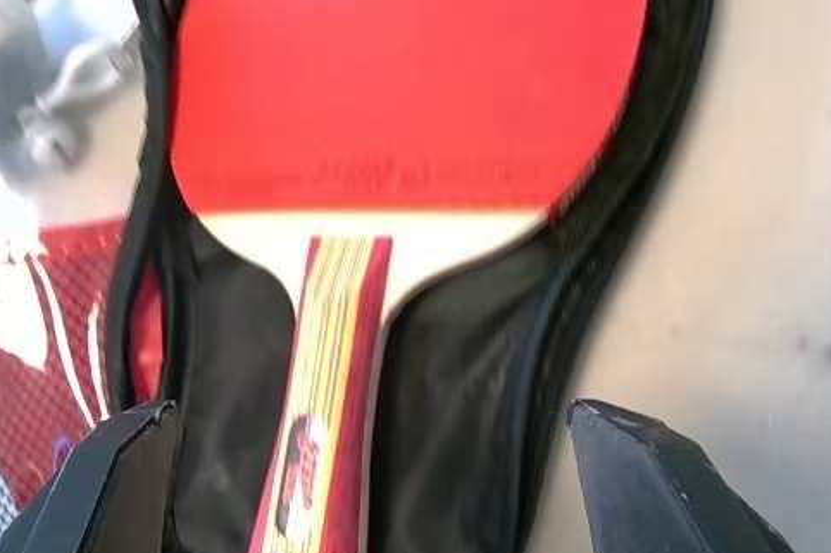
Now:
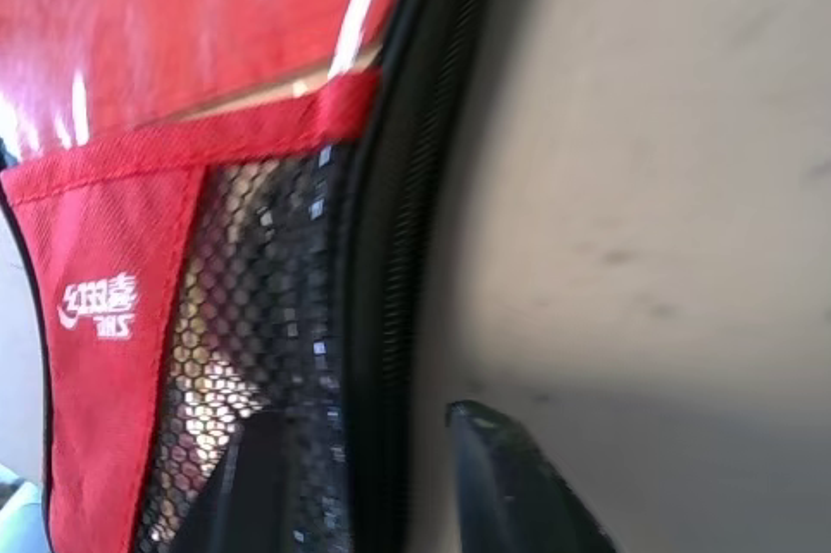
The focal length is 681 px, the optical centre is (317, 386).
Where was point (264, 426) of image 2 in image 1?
on the gripper
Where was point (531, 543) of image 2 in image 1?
on the gripper
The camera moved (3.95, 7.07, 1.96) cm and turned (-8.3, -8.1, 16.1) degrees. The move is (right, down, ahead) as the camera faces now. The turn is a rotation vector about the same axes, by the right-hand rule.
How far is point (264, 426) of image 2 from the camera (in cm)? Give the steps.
In image 1: it moves with the camera, so can't triangulate
Depth by eye: about 11.0 cm
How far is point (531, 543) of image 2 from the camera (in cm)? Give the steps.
In image 1: it moves with the camera, so can't triangulate
Depth by eye: about 8.9 cm
